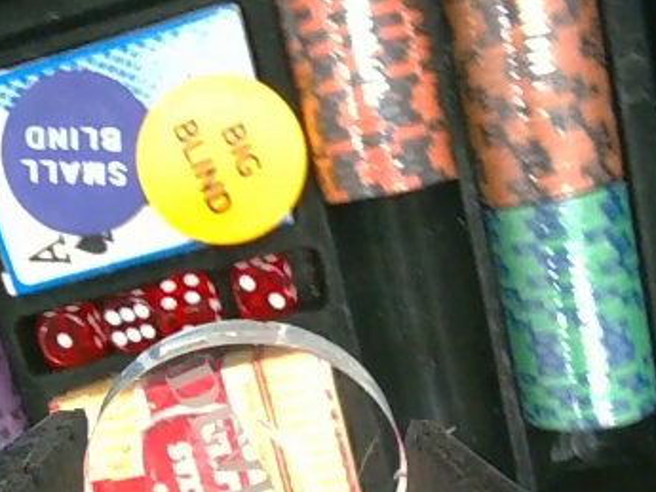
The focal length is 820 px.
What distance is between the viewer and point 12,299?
25.1 centimetres

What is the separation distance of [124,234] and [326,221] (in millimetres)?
61

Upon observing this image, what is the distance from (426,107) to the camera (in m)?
0.233

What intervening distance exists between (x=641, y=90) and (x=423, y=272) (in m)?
0.082

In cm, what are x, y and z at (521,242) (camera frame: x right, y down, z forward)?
(5.4, 0.0, 23.9)

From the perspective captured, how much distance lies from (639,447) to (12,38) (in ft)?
0.751

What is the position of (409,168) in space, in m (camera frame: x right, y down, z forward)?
(0.022, -0.021, 0.231)

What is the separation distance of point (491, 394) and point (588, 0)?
0.118m

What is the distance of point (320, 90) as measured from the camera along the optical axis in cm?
23.2

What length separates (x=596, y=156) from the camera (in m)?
0.232

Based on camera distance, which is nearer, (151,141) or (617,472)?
(151,141)

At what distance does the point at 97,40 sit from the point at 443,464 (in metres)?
0.178

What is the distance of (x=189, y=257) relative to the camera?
0.829ft

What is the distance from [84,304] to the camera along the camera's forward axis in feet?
0.841

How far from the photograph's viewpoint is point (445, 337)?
0.892 ft

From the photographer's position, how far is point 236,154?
0.240 metres

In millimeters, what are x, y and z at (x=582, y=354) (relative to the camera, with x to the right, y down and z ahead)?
(72, 31, 238)

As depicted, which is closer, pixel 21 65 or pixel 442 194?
pixel 21 65

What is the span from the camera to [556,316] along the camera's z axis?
0.784 ft

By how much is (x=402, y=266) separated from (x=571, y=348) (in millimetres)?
59

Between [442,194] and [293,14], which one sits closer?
[293,14]
